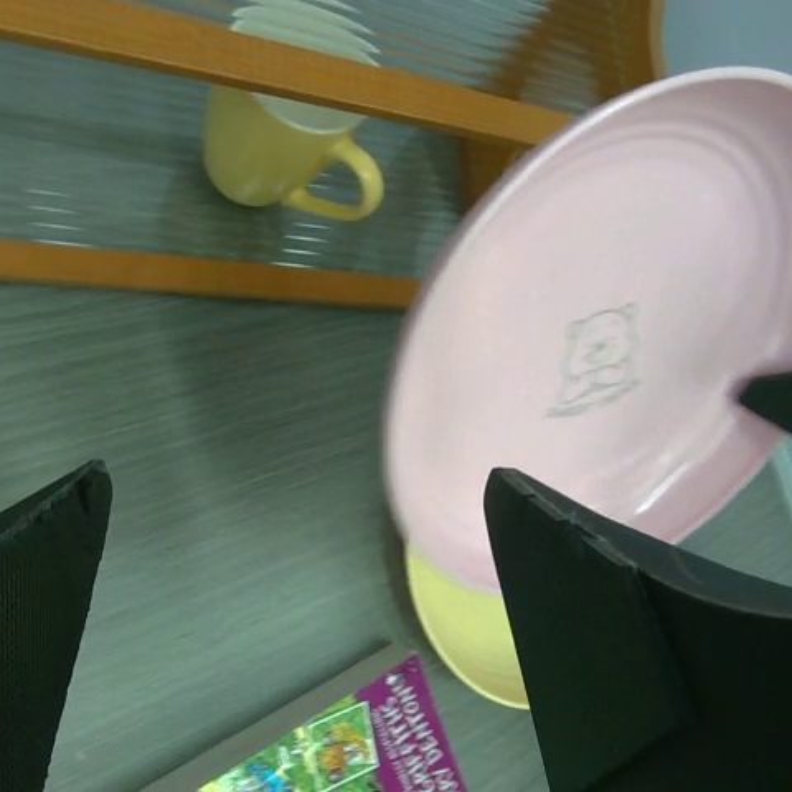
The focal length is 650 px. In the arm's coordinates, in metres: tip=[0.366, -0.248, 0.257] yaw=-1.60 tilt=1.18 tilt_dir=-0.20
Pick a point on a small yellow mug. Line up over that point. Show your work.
Small yellow mug: pixel (269, 147)
Going straight down, the gripper lands at: (138, 537)
Error right in the image ≈ 0.036 m
Error up in the image ≈ 0.193 m
Image right, in the arm's axes = (cos(yaw), sin(yaw)) = (cos(-1.60), sin(-1.60)) = (-0.029, -1.000)
Image up, in the arm's axes = (-sin(yaw), cos(yaw)) = (1.000, -0.029)
Move = error right × image right + error up × image up = 0.036 × (-0.029, -1.000) + 0.193 × (1.000, -0.029) = (0.192, -0.042) m
Goal = tip + move = (0.366, -0.248) + (0.192, -0.042) = (0.558, -0.290) m
Distance to move = √(0.192² + (-0.042)²) = 0.197 m
Lined up before moving (within 0.02 m)? 0.197 ≥ 0.02, so no
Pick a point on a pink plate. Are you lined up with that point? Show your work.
Pink plate: pixel (616, 330)
Going straight down, the gripper lands at: (138, 537)
Error right in the image ≈ 0.137 m
Error up in the image ≈ 0.067 m
Image right, in the arm's axes = (cos(yaw), sin(yaw)) = (cos(-1.60), sin(-1.60)) = (-0.029, -1.000)
Image up, in the arm's axes = (-sin(yaw), cos(yaw)) = (1.000, -0.029)
Move = error right × image right + error up × image up = 0.137 × (-0.029, -1.000) + 0.067 × (1.000, -0.029) = (0.063, -0.139) m
Goal = tip + move = (0.366, -0.248) + (0.063, -0.139) = (0.429, -0.387) m
Distance to move = √(0.063² + (-0.139)²) = 0.153 m
Lined up (within 0.02 m)? 0.153 ≥ 0.02, so no
